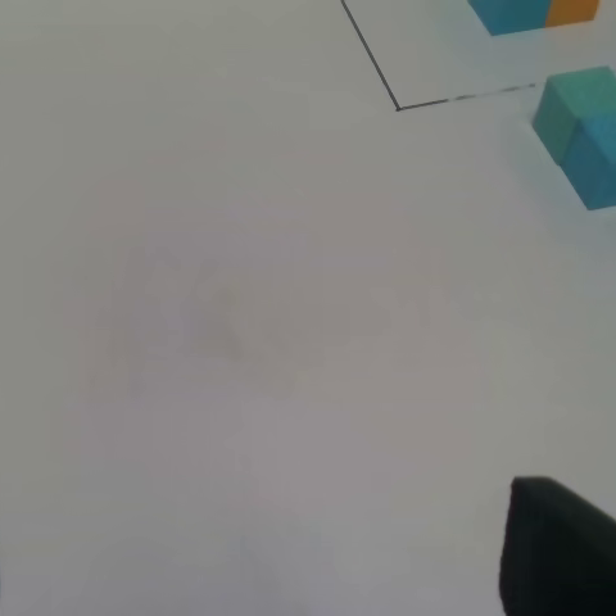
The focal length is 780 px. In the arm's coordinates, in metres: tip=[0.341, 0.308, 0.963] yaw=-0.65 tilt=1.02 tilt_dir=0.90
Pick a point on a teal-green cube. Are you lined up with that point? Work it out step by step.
Teal-green cube: at (590, 93)
Spot straight below the gripper: below the picture
Error right in the picture ≈ 0.223 m
Error up in the picture ≈ 0.338 m
Picture right, in the arm's axes = (cos(yaw), sin(yaw)) = (cos(-0.65), sin(-0.65)) = (0.796, -0.605)
Picture up, in the arm's axes = (-sin(yaw), cos(yaw)) = (0.605, 0.796)
Move = error right × picture right + error up × picture up = 0.223 × (0.796, -0.605) + 0.338 × (0.605, 0.796) = (0.382, 0.134) m
Goal = tip + move = (0.341, 0.308) + (0.382, 0.134) = (0.723, 0.442) m
Length of the move = √(0.382² + 0.134²) = 0.405 m
Lined up (within 0.02 m)? 0.405 ≥ 0.02, so no
